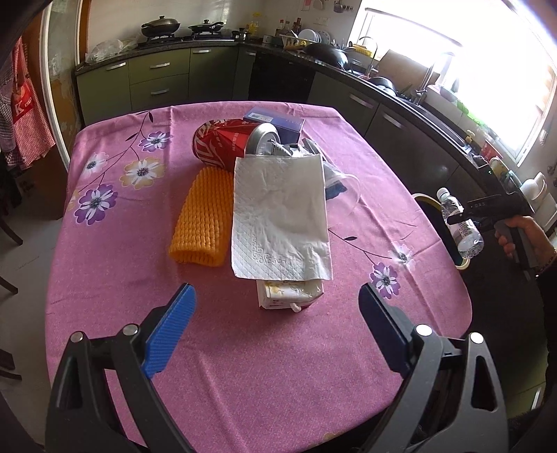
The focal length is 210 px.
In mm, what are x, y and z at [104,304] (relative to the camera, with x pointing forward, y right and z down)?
(151, -170, 75)

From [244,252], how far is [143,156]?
25.8cm

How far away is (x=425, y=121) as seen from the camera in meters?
0.597

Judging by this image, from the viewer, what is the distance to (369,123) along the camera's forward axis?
0.795 meters

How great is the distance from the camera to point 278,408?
0.135m

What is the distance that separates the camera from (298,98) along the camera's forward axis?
105.7cm

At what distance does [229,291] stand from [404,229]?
278mm

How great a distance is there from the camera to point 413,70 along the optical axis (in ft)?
2.638

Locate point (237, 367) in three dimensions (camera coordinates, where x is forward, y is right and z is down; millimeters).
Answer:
(153, -33, 119)

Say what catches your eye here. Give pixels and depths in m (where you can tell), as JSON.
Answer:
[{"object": "small white carton", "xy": [289, 296], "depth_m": 0.168}, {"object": "orange foam net sleeve", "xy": [202, 216]}, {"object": "red drink can", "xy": [229, 143], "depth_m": 0.224}, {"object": "dark blue box", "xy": [275, 122]}, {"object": "white paper napkin", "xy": [280, 216], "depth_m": 0.205}]

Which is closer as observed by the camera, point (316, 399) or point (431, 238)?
point (316, 399)

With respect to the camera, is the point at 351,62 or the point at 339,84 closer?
the point at 339,84

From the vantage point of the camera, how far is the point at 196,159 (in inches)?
11.79

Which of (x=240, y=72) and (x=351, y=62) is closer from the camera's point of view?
(x=351, y=62)

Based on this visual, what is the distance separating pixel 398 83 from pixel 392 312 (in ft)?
4.586

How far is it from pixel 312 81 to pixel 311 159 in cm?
101.2

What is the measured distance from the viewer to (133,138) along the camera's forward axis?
309mm

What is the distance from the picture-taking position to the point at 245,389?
0.464ft
